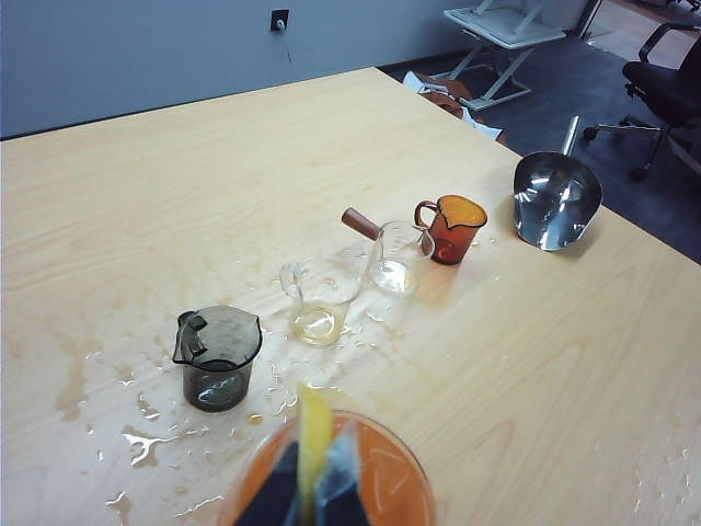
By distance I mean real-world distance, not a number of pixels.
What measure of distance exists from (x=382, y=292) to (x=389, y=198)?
17.3 cm

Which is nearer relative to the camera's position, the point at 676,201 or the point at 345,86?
the point at 345,86

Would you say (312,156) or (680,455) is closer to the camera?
(680,455)

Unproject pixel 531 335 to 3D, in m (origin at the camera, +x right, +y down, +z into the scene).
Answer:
(0.182, 0.076, 0.527)

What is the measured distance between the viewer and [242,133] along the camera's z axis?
2.234 ft

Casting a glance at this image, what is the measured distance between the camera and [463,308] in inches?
20.97

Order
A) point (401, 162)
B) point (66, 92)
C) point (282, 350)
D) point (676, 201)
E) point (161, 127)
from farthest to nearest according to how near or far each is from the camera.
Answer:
point (676, 201) > point (66, 92) > point (401, 162) > point (161, 127) > point (282, 350)

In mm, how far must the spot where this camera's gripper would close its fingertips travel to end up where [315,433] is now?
6

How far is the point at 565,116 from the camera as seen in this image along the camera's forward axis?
3.105 m

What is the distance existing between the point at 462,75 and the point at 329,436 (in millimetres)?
3458

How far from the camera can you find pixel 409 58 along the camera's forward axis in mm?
2973

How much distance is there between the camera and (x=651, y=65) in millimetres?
2661

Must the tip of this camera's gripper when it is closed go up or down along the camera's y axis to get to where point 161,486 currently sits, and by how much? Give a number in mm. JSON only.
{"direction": "down", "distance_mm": 112}

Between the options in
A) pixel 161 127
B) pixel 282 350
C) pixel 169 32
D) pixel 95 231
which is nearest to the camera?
pixel 282 350

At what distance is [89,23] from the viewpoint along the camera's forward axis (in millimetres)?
1586

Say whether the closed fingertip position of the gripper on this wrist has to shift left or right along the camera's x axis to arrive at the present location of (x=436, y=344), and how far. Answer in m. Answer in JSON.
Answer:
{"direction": "right", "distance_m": 0.084}

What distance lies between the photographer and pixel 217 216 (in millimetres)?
546

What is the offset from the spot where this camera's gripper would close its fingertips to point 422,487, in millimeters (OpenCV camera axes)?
(31, 39, 78)

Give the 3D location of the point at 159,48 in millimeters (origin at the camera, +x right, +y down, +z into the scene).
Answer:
(-725, -780, 1809)

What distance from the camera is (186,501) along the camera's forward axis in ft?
1.096

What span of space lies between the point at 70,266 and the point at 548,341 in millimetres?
472

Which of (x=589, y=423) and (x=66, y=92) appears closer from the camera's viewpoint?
(x=589, y=423)

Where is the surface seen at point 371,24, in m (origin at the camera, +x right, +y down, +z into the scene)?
(0.062, -1.237, 2.578)

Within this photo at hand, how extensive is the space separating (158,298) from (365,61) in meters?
2.553

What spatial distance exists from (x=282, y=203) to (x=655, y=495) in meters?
0.467

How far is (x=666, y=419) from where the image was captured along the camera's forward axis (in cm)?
48.7

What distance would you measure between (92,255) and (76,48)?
4.849ft
